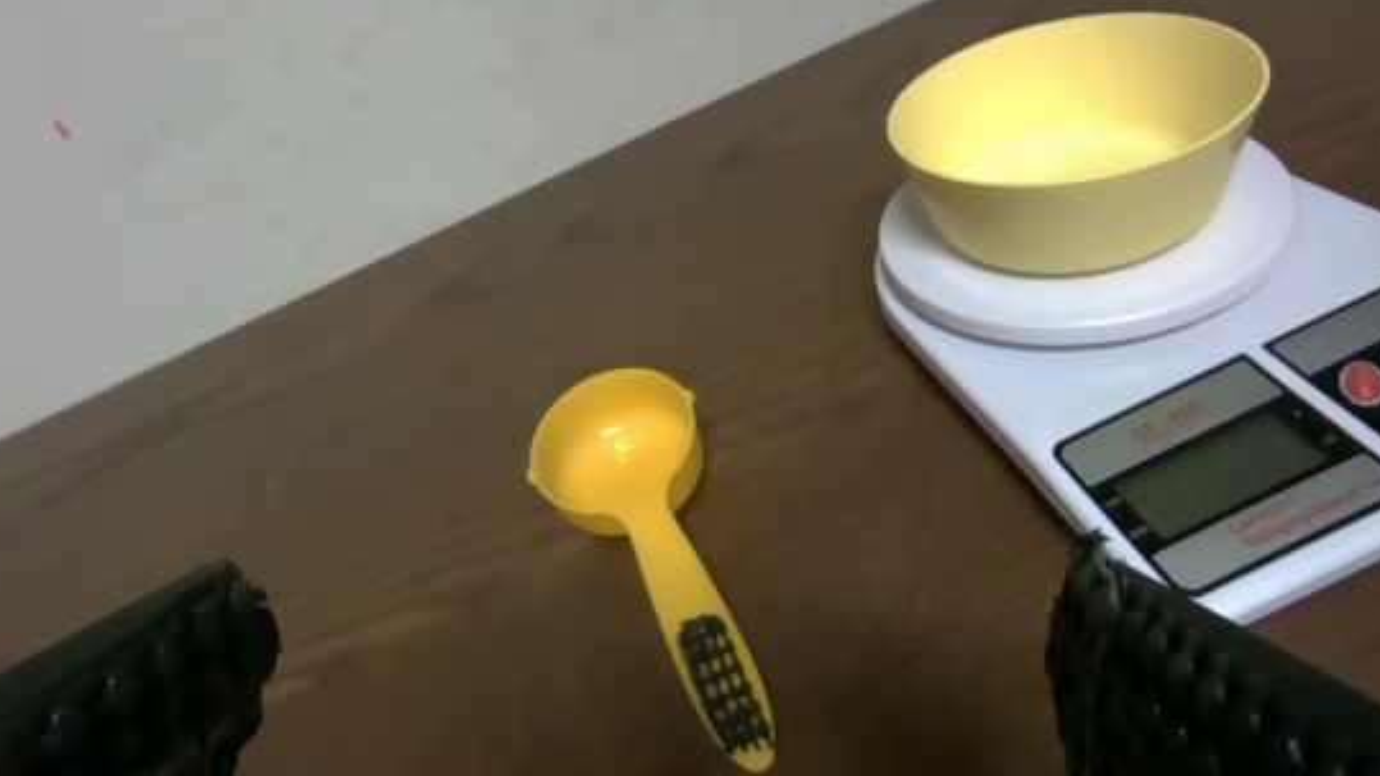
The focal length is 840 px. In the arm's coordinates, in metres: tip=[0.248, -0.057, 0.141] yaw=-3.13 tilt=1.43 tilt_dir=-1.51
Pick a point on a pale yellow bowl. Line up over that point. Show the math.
Pale yellow bowl: at (1068, 134)
Where the gripper would land: below the picture
Error right in the picture ≈ 0.133 m
Error up in the picture ≈ 0.243 m
Picture right, in the arm's axes = (cos(yaw), sin(yaw)) = (cos(-3.13), sin(-3.13)) = (-1.000, -0.012)
Picture up, in the arm's axes = (-sin(yaw), cos(yaw)) = (0.012, -1.000)
Move = error right × picture right + error up × picture up = 0.133 × (-1.000, -0.012) + 0.243 × (0.012, -1.000) = (-0.130, -0.245) m
Target = tip + move = (0.248, -0.057) + (-0.130, -0.245) = (0.118, -0.302) m
Length of the move = √((-0.130)² + (-0.245)²) = 0.277 m
Lined up to begin with (within 0.02 m)? 0.277 ≥ 0.02, so no
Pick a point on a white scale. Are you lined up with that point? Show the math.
White scale: at (1222, 390)
Where the gripper would land: below the picture
Error right in the picture ≈ 0.132 m
Error up in the picture ≈ 0.129 m
Picture right, in the arm's axes = (cos(yaw), sin(yaw)) = (cos(-3.13), sin(-3.13)) = (-1.000, -0.012)
Picture up, in the arm's axes = (-sin(yaw), cos(yaw)) = (0.012, -1.000)
Move = error right × picture right + error up × picture up = 0.132 × (-1.000, -0.012) + 0.129 × (0.012, -1.000) = (-0.130, -0.131) m
Target = tip + move = (0.248, -0.057) + (-0.130, -0.131) = (0.118, -0.188) m
Length of the move = √((-0.130)² + (-0.131)²) = 0.185 m
Lined up (within 0.02 m)? 0.185 ≥ 0.02, so no
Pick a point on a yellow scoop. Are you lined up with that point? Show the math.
Yellow scoop: at (618, 441)
Where the gripper would land: below the picture
Error right in the picture ≈ -0.063 m
Error up in the picture ≈ 0.178 m
Picture right, in the arm's axes = (cos(yaw), sin(yaw)) = (cos(-3.13), sin(-3.13)) = (-1.000, -0.012)
Picture up, in the arm's axes = (-sin(yaw), cos(yaw)) = (0.012, -1.000)
Move = error right × picture right + error up × picture up = -0.063 × (-1.000, -0.012) + 0.178 × (0.012, -1.000) = (0.065, -0.177) m
Target = tip + move = (0.248, -0.057) + (0.065, -0.177) = (0.313, -0.234) m
Length of the move = √(0.065² + (-0.177)²) = 0.189 m
Lined up (within 0.02 m)? 0.189 ≥ 0.02, so no
